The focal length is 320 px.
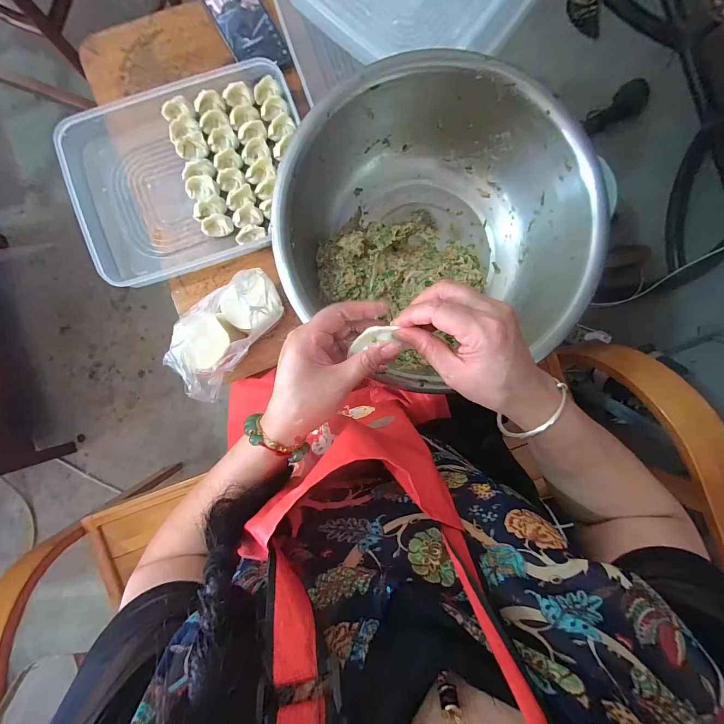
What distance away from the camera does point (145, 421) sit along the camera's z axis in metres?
1.016

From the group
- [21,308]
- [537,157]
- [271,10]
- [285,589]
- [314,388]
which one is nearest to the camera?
[285,589]

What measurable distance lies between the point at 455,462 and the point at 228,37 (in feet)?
2.258

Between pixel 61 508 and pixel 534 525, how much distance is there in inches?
54.45

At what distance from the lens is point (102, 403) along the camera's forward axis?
1.002 meters

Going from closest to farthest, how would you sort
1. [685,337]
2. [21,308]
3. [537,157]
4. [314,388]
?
[314,388], [537,157], [21,308], [685,337]

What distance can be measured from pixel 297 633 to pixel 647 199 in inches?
62.72

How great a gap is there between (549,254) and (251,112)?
1.594 ft

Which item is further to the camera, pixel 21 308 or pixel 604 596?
pixel 21 308

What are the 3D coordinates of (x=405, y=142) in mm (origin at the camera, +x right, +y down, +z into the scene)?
(63, -318, 463)

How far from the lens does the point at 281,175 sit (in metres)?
0.364

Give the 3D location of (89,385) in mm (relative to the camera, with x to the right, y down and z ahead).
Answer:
(-857, 74, 1005)

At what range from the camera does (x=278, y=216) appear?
0.368 meters

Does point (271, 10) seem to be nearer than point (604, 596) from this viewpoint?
No

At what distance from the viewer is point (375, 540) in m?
0.227

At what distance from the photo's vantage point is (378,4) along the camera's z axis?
443mm

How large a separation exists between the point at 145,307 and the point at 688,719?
1235 millimetres

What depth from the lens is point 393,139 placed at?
458 millimetres

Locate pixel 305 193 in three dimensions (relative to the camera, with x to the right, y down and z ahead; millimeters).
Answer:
(-70, -208, 394)

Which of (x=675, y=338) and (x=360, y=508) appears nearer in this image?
(x=360, y=508)

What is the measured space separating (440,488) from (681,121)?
162.4 centimetres

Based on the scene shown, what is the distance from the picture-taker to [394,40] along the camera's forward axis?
44.7 centimetres

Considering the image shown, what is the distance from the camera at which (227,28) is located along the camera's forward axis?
490mm
